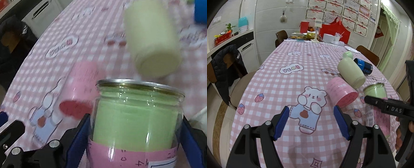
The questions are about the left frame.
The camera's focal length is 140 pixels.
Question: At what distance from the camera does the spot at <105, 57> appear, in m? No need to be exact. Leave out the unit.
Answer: 0.26

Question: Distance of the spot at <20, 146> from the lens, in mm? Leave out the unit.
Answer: 224

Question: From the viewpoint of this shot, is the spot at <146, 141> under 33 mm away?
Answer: no

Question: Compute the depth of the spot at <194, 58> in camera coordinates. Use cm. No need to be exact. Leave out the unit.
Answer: 19

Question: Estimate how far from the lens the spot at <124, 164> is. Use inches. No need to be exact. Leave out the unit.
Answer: 3

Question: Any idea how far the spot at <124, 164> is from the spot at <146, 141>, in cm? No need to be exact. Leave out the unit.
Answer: 2

